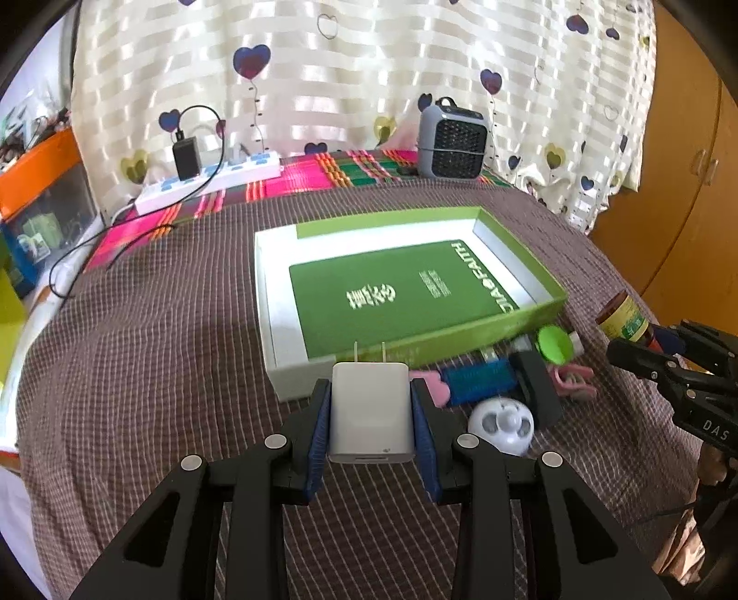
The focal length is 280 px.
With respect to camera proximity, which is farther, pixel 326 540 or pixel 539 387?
pixel 539 387

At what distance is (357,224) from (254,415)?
0.187 m

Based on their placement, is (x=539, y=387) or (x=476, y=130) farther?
(x=476, y=130)

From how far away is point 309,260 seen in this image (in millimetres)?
257

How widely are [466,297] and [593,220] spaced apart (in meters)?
0.905

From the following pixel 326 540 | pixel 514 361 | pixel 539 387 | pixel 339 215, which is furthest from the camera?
pixel 339 215

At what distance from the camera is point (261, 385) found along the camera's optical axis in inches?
6.77

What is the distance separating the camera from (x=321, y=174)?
41.1cm

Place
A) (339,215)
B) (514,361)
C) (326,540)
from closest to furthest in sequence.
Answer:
(326,540) → (514,361) → (339,215)

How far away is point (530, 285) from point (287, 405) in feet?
0.777

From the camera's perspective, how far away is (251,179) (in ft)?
1.262

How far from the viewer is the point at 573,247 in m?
0.336

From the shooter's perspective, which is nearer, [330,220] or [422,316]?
[422,316]

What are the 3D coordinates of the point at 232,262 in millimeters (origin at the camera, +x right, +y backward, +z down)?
(-133, -252, -50)

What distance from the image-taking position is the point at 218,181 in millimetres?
364

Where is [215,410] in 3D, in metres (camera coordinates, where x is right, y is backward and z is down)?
(-0.098, -0.156, 0.062)

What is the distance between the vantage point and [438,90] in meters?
0.426

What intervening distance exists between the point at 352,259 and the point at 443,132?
0.264m

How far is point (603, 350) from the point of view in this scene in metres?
0.204

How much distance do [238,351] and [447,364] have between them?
0.150 meters

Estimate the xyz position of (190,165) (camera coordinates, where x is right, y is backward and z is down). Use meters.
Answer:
(-0.283, -0.341, -0.234)

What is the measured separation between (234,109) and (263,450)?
20.67 inches

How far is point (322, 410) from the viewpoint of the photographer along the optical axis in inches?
3.86
